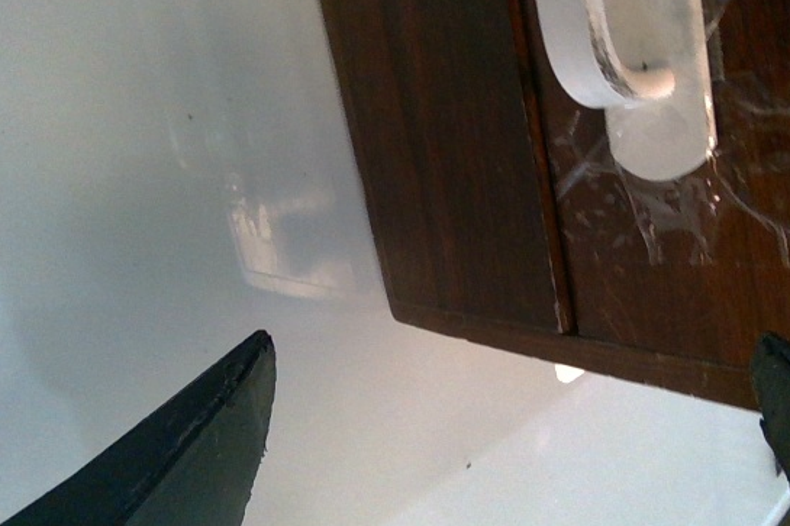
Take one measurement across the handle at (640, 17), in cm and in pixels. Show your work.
True size ≈ 3.8 cm
Opposite edges: (541, 29), (700, 10)
Apparent size = √((700 - 541)² + (29 - 10)²) = 160 px
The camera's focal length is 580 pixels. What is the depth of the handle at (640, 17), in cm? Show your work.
Distance from the camera = focal length × true size / apparent size = 580 × 3.8 / 160 = 13.8 cm
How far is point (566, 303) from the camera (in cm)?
19.1
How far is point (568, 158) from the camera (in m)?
0.177
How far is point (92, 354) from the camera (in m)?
0.206
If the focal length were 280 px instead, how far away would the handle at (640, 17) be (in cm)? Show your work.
Distance from the camera = focal length × true size / apparent size = 280 × 3.8 / 160 = 6.7 cm
